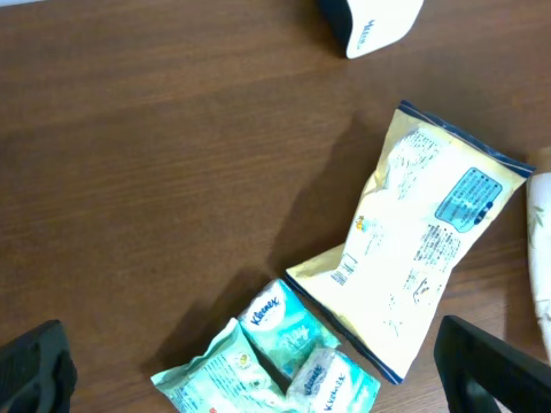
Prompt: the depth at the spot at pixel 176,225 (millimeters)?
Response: 346 mm.

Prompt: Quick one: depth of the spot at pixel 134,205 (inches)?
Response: 13.6 in.

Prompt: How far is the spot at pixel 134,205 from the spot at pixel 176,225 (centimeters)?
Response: 4.4 cm.

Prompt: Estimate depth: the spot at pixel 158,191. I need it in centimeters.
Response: 35.3 cm.

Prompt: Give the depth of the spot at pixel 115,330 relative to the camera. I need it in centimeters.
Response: 31.4 cm.

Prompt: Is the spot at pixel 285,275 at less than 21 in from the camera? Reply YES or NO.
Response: YES.

